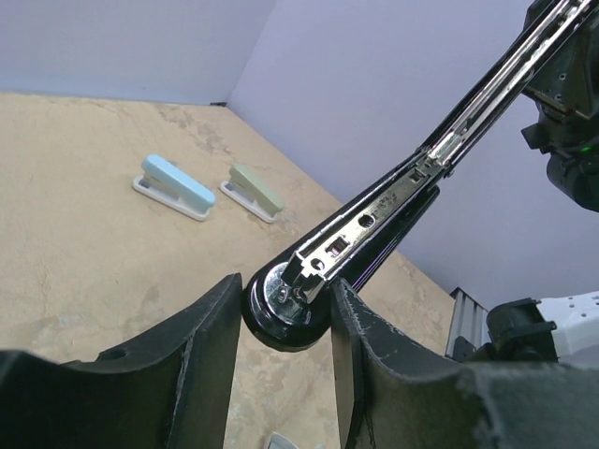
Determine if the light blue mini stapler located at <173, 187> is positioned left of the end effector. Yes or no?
Yes
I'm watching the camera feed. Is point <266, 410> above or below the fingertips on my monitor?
Below
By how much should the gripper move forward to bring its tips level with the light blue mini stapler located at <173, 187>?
27.9 cm
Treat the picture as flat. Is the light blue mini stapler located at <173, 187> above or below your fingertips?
Above
